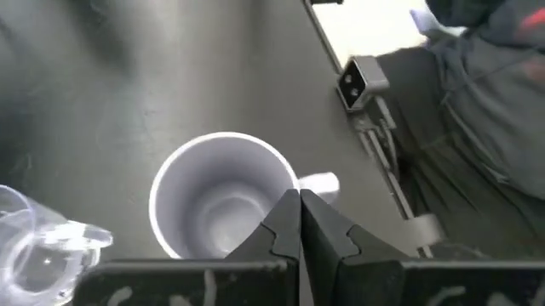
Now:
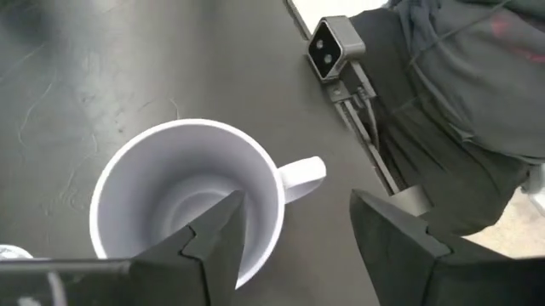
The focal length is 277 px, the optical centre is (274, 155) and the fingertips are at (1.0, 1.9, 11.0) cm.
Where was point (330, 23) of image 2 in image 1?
[358, 61]
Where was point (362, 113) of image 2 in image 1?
[384, 143]
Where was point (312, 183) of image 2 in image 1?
[326, 195]
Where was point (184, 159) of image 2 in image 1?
[221, 166]
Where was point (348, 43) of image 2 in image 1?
[373, 80]
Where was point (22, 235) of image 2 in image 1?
[92, 219]
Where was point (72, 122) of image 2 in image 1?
[134, 130]
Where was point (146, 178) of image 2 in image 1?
[189, 180]
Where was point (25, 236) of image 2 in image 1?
[95, 220]
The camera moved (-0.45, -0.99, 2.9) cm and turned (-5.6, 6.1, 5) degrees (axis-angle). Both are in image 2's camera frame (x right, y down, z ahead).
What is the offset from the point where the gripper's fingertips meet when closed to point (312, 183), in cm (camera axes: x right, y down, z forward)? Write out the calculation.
Same point in image 1: (326, 195)
Lens distortion: small
With the camera's turn undone = (326, 195) rotated by (5.6, -6.1, -5) degrees = (298, 164)
Disparity in y = 164 - 183 = -19 px
Pixels from centre = 164 - 155 = 9 px
Depth = (focal length · move down - pixels from centre · move ahead) / disparity = (277 · (-0.99) - 9 · 2.9) / (-19) = (-274.23 - 26.1) / (-19) = -300.33 / (-19) = 15.8 cm
Right of the camera = (x - centre x) · depth / focal length = (312 - 274) · 15.8 / 277 = 2.2 cm
Down from the camera = (y - centre y) · depth / focal length = (183 - 155) · 15.8 / 277 = 1.6 cm
Offset = (right, down, depth) - fingertips = (2.2, 1.6, 15.8) - (1.0, 1.9, 11.0) = (1.2, -0.3, 4.8) cm
Between the fingers? no
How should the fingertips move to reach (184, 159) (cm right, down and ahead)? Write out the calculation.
Same point in image 1: (221, 166)
Lens distortion: small
With the camera's turn undone = (221, 166) rotated by (5.6, -6.1, -5) degrees = (190, 145)
Disparity in y = 145 - 159 = -14 px
Pixels from centre = 145 - 155 = -10 px
Depth = (focal length · move down - pixels from centre · move ahead) / disparity = (277 · (-0.99) - (-10) · 2.9) / (-14) = (-274.23 - (-29)) / (-14) = -245.23 / (-14) = 17.5 cm
Right of the camera = (x - centre x) · depth / focal length = (184 - 274) · 17.5 / 277 = -5.7 cm
Down from the camera = (y - centre y) · depth / focal length = (159 - 155) · 17.5 / 277 = 0.3 cm
Offset = (right, down, depth) - fingertips = (-5.7, 0.3, 17.5) - (1.0, 1.9, 11.0) = (-6.7, -1.6, 6.5) cm
Between the fingers? no
